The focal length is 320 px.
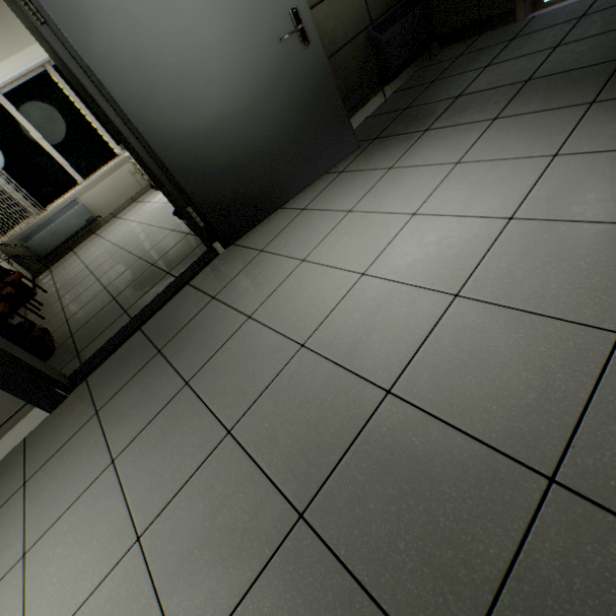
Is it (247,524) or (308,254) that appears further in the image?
(308,254)

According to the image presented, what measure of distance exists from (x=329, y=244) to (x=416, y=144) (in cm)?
113

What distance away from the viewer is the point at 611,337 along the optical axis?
986 mm

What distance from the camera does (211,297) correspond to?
7.53 ft

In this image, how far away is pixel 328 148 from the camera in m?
2.71

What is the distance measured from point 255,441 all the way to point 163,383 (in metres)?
0.84

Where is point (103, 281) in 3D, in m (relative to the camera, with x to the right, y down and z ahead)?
(-2.43, -0.31, 3.80)

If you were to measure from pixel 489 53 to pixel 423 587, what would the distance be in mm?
4004

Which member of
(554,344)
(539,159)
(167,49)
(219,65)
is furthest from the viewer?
(219,65)

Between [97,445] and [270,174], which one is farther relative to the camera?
[270,174]

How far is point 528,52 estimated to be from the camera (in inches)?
104

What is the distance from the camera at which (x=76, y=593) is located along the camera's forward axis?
47.7 inches

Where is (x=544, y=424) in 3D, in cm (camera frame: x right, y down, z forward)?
(66, 32, 91)

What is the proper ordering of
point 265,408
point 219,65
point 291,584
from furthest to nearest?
point 219,65 > point 265,408 > point 291,584

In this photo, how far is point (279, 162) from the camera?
2.58 meters

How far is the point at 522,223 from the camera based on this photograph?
4.75 ft

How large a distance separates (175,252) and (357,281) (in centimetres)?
234

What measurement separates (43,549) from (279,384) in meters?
1.29

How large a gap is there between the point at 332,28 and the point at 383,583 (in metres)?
3.82

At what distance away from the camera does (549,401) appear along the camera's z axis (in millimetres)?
947

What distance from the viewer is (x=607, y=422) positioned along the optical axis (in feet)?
2.81

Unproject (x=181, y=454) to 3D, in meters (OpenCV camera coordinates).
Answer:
(-0.57, 0.65, 1.44)

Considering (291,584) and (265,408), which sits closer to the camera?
(291,584)
